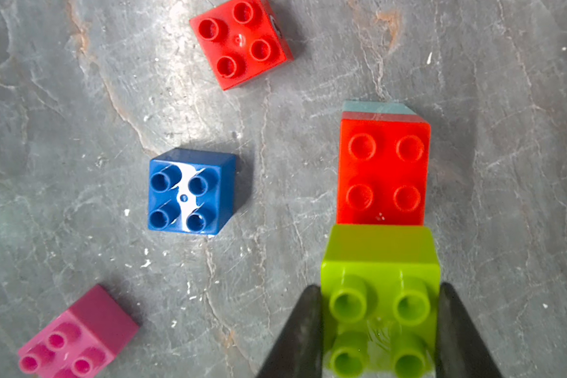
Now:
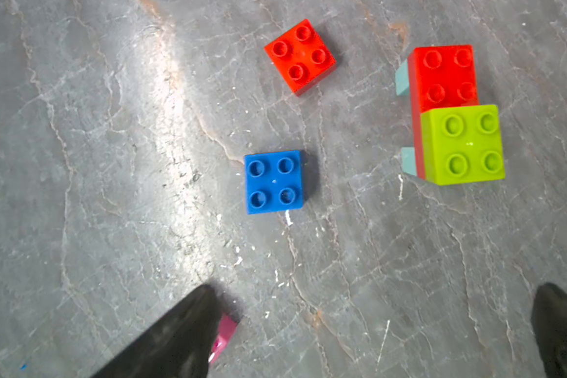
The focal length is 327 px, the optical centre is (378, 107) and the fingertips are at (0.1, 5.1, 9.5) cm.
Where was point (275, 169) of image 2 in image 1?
[184, 187]
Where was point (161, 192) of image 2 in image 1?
[59, 170]
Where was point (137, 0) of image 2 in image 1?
out of view
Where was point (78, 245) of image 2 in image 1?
out of view
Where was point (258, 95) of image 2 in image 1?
[188, 75]
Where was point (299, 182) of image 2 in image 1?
[216, 204]
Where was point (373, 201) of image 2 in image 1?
[313, 231]
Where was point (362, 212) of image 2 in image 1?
[298, 241]
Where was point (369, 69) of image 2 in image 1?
[338, 69]
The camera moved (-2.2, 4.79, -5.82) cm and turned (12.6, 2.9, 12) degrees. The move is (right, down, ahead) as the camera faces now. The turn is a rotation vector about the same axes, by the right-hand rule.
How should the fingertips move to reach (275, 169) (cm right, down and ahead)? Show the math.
Same point in image 1: (184, 187)
Lens distortion: small
Without the rotation = (184, 187) rotated by (-12.6, -2.9, -12) degrees = (172, 320)
Disparity in y = 320 - 169 = 151 px
Pixels from centre = 320 - 107 = 213 px
Depth = (focal length * move down - pixels from centre * move ahead) / disparity = (327 * 4.79 - 213 * (-5.82)) / 151 = (1566.33 - (-1239.66)) / 151 = 2805.99 / 151 = 18.6 cm
Right of the camera: about -5.8 cm
Down from the camera: about 3.2 cm
From the fingertips = (right, down, depth) - fingertips = (-5.8, 3.2, 18.6) - (0.1, 5.1, 9.5) = (-5.9, -1.9, 9.1) cm
Between the fingers? no
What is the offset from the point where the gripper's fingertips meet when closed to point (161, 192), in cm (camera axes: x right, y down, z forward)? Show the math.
Same point in image 1: (59, 170)
Lens distortion: small
Without the rotation = (59, 170) rotated by (-12.6, -2.9, -12) degrees = (22, 335)
Disparity in y = 335 - 192 = 143 px
Pixels from centre = 335 - 107 = 228 px
Depth = (focal length * move down - pixels from centre * move ahead) / disparity = (327 * 4.79 - 228 * (-5.82)) / 143 = (1566.33 - (-1326.96)) / 143 = 2893.29 / 143 = 20.2 cm
Right of the camera: about -13.3 cm
Down from the camera: about 4.9 cm
From the fingertips = (right, down, depth) - fingertips = (-13.3, 4.9, 20.2) - (0.1, 5.1, 9.5) = (-13.4, -0.2, 10.7) cm
Between the fingers? no
